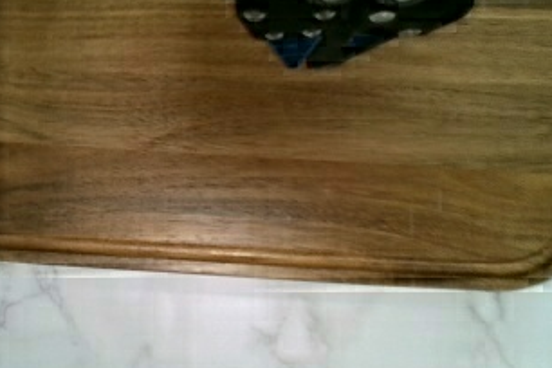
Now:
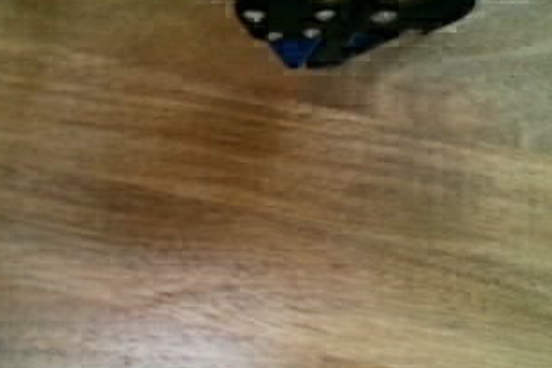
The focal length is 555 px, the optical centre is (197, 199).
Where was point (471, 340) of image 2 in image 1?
[354, 135]
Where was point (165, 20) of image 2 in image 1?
out of view
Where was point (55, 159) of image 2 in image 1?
[72, 64]
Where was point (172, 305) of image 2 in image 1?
[162, 144]
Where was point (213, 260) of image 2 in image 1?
[184, 112]
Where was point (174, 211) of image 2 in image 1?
[154, 85]
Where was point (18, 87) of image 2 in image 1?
[40, 20]
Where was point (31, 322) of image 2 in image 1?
[78, 167]
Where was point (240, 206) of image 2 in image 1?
[196, 75]
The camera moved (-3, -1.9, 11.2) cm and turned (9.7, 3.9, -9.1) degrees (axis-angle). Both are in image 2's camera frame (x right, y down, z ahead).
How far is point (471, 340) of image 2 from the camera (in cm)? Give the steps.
Same point in image 1: (354, 135)
Lens distortion: small
Corrected for the turn = (354, 135) rotated by (-9.7, -3.9, 9.1) degrees = (314, 251)
Disparity in x = 314 − 471 = -157 px
Pixels from centre = 314 − 197 = 117 px
Depth = (focal length × move right − pixels from centre × move ahead) / disparity = (555 × (-3) − 117 × 11.2) / (-157) = (-1665 − 1310.4) / (-157) = -2975.4 / (-157) = 19.0 cm
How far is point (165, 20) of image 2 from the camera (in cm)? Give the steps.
Same point in image 1: out of view, so can't triangulate
Estimated depth ≈ 20.9 cm
